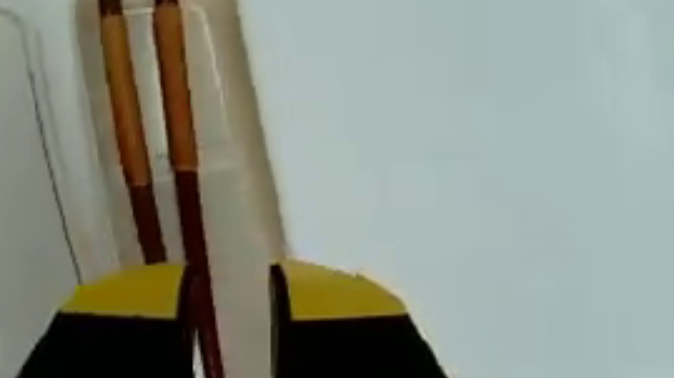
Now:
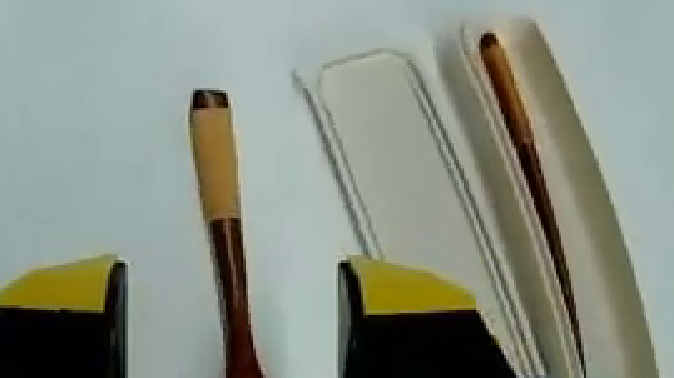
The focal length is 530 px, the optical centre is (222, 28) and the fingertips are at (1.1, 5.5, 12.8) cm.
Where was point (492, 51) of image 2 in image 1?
[166, 8]
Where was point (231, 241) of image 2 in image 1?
out of view
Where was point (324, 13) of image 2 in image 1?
out of view
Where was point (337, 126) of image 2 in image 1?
out of view
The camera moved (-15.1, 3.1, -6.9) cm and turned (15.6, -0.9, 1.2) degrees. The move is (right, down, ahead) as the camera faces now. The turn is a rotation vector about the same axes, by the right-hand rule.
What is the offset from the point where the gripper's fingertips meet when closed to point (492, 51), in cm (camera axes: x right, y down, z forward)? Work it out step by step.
Same point in image 1: (166, 8)
Lens distortion: too large to triangulate
Depth by eye ≈ 23.6 cm
Right of the camera ≈ 13.2 cm
Down from the camera ≈ 1.1 cm
Offset = (right, down, depth) - fingertips = (13.2, 1.1, 23.6) - (1.1, 5.5, 12.8) = (12.1, -4.4, 10.8) cm
Would closing now pinch that exact spot? no
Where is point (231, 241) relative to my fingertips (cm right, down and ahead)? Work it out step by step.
Same point in image 1: out of view, so can't triangulate
Depth by eye ≈ 18.3 cm
Right of the camera ≈ 0.3 cm
Down from the camera ≈ 7.8 cm
Offset = (right, down, depth) - fingertips = (0.3, 7.8, 18.3) - (1.1, 5.5, 12.8) = (-0.8, 2.3, 5.5) cm
Would closing now pinch that exact spot? no
